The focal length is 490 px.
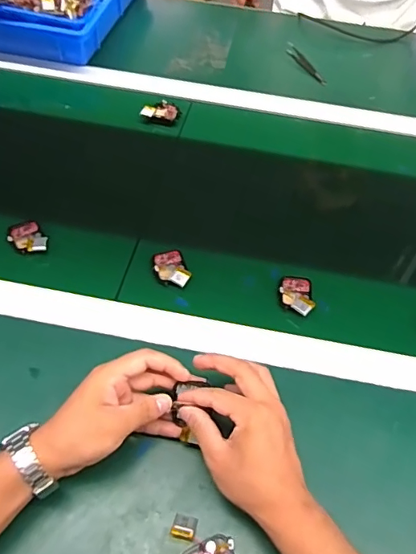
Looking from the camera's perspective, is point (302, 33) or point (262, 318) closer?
point (262, 318)

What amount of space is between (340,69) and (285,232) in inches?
18.93

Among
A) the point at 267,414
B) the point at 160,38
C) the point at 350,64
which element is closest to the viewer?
the point at 267,414

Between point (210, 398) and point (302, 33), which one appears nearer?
point (210, 398)

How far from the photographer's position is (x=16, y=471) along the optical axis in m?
0.390

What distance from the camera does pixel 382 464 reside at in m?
0.449

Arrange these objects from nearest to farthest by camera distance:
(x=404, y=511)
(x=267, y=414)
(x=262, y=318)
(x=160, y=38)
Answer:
(x=267, y=414)
(x=404, y=511)
(x=262, y=318)
(x=160, y=38)

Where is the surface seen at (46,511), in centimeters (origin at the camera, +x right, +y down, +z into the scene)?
(-13.7, 19.8, 42.0)

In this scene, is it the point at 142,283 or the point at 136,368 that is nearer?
the point at 136,368

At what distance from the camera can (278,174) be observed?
1.256m

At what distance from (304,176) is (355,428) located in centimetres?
85.6

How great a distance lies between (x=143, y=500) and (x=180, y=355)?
0.130 m

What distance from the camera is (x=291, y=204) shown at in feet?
4.176

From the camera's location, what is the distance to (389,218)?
1118mm

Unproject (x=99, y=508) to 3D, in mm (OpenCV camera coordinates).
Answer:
(-93, 200, 426)

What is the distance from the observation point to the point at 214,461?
1.297 feet

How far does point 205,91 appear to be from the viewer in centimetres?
83.6

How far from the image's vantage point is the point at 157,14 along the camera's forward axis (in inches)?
39.44

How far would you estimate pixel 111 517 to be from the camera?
1.385ft

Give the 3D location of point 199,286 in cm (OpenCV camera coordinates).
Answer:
(-0.9, 1.1, 56.3)

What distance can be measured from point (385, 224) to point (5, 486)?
3.221 feet

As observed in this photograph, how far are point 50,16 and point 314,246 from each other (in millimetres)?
797

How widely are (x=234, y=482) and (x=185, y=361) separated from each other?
0.115m
